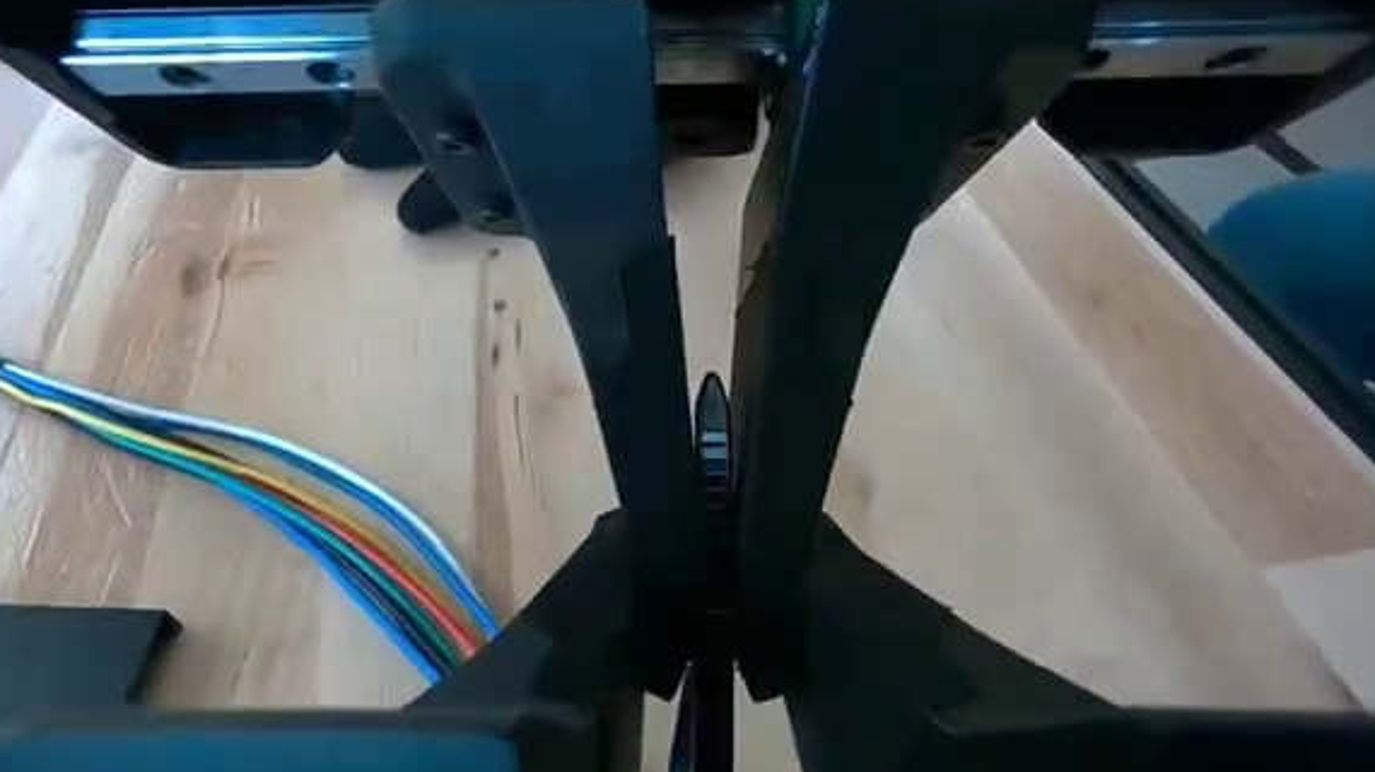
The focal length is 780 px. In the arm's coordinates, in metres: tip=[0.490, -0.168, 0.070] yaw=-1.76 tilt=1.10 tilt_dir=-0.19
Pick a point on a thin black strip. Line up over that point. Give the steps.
Thin black strip: pixel (1356, 408)
Where the gripper would land: (707, 549)
Gap right in the picture ~ 0.194 m
Gap up in the picture ~ 0.090 m
Picture right, in the arm's axes = (cos(yaw), sin(yaw)) = (cos(-1.76), sin(-1.76)) = (-0.188, -0.982)
Picture up, in the arm's axes = (-sin(yaw), cos(yaw)) = (0.982, -0.188)
Move = gap right * picture right + gap up * picture up = 0.194 * (-0.188, -0.982) + 0.090 * (0.982, -0.188) = (0.052, -0.207) m
Goal = tip + move = (0.490, -0.168) + (0.052, -0.207) = (0.542, -0.375) m
Length of the move = sqrt(0.052**2 + (-0.207)**2) = 0.213 m
Lined up before the move (within 0.02 m)? 0.213 >= 0.02, so no
